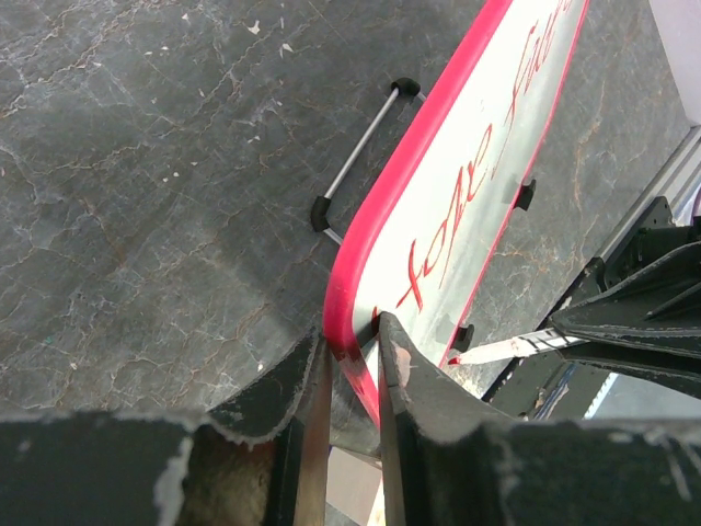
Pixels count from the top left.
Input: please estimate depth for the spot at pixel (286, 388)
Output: 8.8 cm.
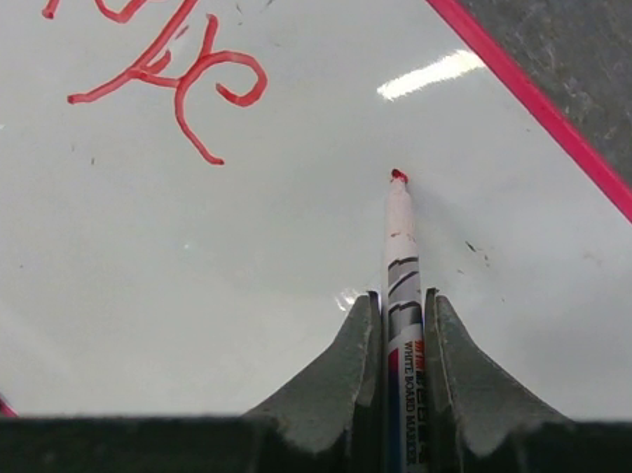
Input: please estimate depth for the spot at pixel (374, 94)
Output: 17.9 cm.
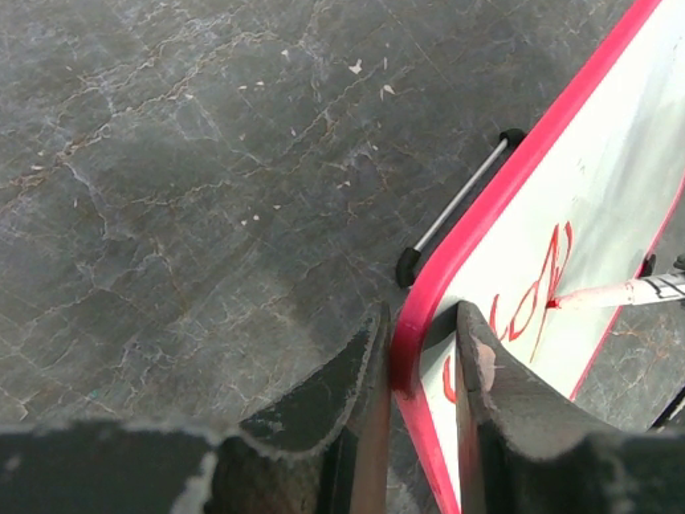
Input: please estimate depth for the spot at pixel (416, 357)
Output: 12.9 cm.
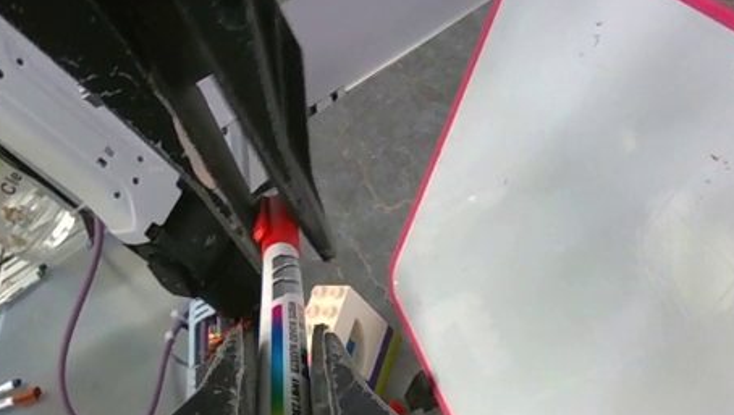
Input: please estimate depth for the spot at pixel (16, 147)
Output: 47.8 cm.
